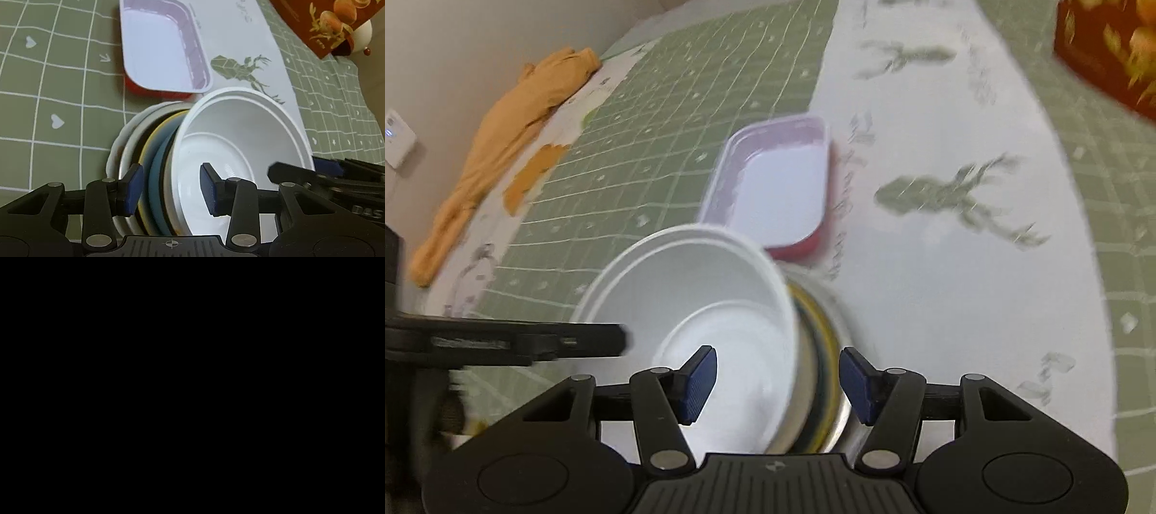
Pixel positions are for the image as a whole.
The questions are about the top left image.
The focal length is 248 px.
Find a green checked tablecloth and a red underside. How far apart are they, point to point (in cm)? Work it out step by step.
Green checked tablecloth: at (5, 56), depth ≈ 23.2 cm
Red underside: at (154, 93), depth ≈ 28.9 cm
Gap across the image ≈ 17.4 cm
Depth gap = 28.9 − 23.2 = 5.7 cm
Distance = √(gap across the image² + depth gap²) = √(17.4² + 5.7²) = 18.3 cm
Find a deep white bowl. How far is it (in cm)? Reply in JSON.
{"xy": [236, 136], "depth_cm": 20.5}
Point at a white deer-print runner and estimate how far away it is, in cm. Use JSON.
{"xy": [220, 0], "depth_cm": 49.6}
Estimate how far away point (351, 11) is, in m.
0.52
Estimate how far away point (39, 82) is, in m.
0.24
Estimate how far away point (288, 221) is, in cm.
6.8
